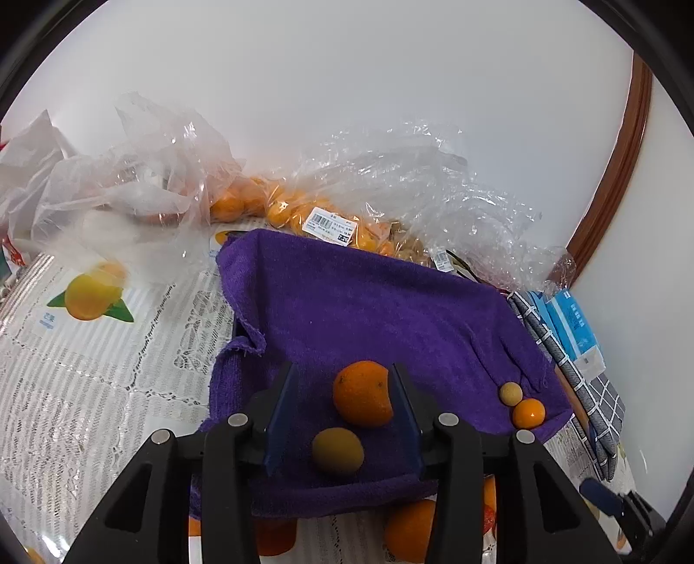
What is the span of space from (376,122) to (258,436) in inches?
15.60

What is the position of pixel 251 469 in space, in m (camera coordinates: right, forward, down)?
(-0.027, 0.064, 0.050)

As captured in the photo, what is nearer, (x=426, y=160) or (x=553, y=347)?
(x=553, y=347)

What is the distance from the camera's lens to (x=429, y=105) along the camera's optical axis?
12.09 inches

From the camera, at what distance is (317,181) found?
12.87 inches

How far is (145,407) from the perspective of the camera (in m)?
0.113

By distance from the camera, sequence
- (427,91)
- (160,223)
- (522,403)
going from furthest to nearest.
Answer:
(427,91), (160,223), (522,403)

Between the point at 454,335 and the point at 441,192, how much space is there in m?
0.237

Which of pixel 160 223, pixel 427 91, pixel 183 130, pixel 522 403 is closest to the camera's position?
pixel 183 130

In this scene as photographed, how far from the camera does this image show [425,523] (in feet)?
0.311

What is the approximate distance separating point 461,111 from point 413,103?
85mm

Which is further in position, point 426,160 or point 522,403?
point 426,160

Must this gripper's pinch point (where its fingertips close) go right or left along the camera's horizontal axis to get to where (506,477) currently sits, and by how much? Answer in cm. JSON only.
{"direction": "right", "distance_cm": 5.0}

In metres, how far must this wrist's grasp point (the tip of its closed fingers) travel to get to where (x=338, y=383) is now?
0.023

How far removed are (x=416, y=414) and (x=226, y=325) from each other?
0.149 metres

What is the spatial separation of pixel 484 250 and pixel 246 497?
48.0cm

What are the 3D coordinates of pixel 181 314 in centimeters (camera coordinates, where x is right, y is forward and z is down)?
(-11.8, 17.0, 1.0)

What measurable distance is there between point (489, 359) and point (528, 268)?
36.3 cm

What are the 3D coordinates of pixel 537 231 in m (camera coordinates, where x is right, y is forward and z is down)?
(0.451, 0.480, -0.160)

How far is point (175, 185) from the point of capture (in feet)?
0.527

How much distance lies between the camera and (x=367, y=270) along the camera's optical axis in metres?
0.266

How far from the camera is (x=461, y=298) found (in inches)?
12.35

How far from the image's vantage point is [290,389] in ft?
0.334

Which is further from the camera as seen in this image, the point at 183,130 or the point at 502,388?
the point at 502,388

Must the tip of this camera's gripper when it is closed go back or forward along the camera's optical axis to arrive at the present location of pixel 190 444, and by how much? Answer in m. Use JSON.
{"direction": "back", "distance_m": 0.063}

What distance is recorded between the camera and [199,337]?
0.537 feet

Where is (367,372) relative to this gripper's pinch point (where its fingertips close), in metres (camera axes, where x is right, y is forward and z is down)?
(0.015, 0.020, 0.006)
